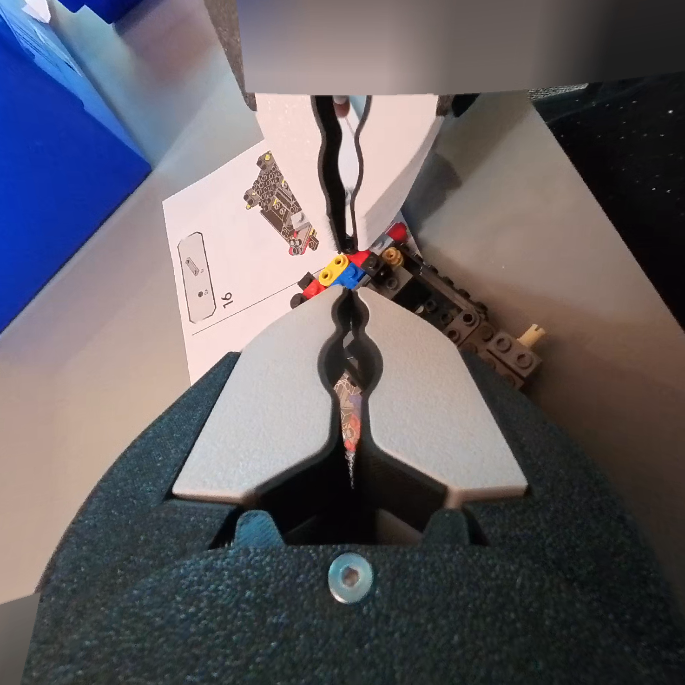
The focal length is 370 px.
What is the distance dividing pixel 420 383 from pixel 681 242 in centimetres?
11.4

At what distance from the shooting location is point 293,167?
12.9 cm

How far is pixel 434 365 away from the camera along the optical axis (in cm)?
9.1

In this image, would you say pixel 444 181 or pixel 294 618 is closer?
pixel 294 618

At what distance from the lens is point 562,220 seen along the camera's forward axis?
0.456 feet

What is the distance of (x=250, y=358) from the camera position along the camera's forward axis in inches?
3.77

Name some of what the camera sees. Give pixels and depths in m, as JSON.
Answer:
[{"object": "lego model", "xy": [393, 286], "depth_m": 0.149}, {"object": "open instruction booklet", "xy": [234, 257], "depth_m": 0.200}]

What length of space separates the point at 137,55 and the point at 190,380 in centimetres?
27.9

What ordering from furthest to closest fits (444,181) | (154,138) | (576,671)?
(154,138) > (444,181) > (576,671)

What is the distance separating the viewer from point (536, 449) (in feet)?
0.23

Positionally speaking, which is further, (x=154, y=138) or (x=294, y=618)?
(x=154, y=138)

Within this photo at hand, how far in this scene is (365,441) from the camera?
75mm

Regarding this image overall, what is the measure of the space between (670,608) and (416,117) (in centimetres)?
12.3

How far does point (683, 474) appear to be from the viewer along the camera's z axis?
0.368 feet

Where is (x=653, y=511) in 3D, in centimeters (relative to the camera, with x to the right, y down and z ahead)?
(9.3, 5.0, 11.3)

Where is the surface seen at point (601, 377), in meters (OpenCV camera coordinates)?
(0.087, 0.011, 0.125)

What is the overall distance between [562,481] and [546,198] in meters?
0.12

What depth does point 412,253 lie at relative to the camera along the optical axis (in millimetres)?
149
